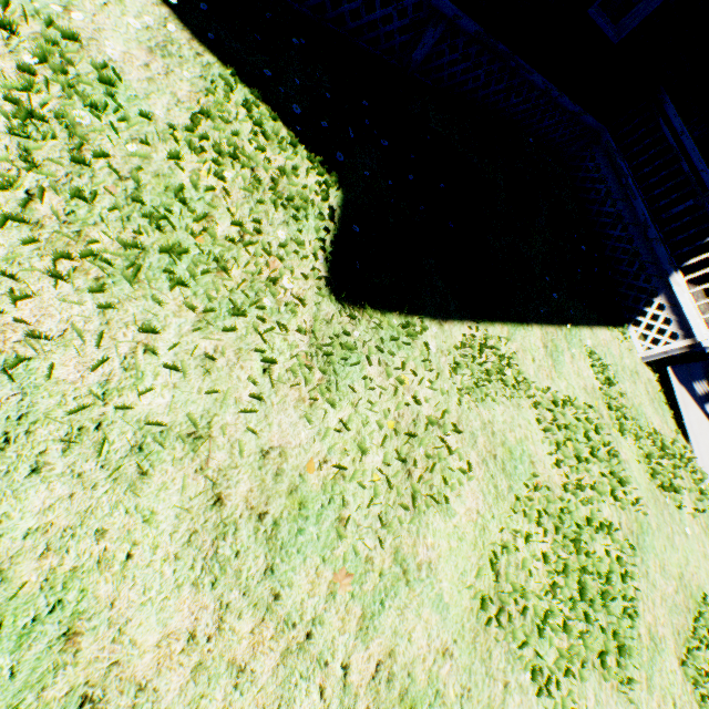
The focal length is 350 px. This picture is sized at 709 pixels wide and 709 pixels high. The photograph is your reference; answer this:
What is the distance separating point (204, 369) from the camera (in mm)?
2324

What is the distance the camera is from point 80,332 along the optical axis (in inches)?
77.7

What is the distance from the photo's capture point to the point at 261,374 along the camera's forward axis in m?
2.53

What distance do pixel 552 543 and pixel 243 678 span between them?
9.99 ft

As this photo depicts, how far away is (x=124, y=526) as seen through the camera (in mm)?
1858

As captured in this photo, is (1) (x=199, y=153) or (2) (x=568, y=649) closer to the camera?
(1) (x=199, y=153)

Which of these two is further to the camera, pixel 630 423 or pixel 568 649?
pixel 630 423

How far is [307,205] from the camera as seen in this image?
3.31 meters

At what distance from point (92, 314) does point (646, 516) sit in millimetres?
6514

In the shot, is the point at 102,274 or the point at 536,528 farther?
the point at 536,528

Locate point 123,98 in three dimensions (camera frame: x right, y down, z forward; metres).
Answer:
(-1.71, -1.90, 2.62)

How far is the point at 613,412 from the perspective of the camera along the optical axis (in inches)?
219

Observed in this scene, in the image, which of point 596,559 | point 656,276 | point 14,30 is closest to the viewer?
point 14,30

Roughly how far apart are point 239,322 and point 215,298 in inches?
9.1

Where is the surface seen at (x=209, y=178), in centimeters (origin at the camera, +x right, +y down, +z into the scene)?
(-114, -139, 280)

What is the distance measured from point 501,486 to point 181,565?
2.88 metres

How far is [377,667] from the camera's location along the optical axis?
2.30m

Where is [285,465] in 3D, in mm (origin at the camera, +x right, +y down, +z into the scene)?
(-471, 758, 2412)

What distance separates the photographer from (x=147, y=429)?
6.73 ft

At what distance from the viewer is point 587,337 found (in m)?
6.26

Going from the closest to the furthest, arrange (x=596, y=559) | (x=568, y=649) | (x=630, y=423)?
(x=568, y=649)
(x=596, y=559)
(x=630, y=423)

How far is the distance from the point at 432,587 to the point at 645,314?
28.2 ft

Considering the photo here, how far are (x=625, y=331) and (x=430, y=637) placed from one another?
291 inches
